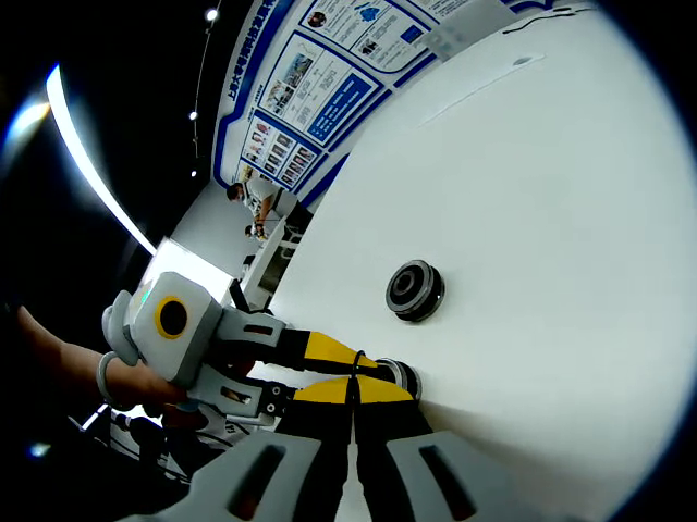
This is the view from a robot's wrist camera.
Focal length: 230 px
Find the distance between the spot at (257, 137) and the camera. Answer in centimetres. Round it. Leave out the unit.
264

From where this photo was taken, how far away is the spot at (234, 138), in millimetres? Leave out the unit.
2719

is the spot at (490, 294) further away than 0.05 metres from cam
yes

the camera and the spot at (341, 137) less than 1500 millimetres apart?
no

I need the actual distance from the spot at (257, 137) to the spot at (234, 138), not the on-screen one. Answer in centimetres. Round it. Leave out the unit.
46

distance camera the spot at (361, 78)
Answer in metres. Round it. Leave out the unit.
1.62

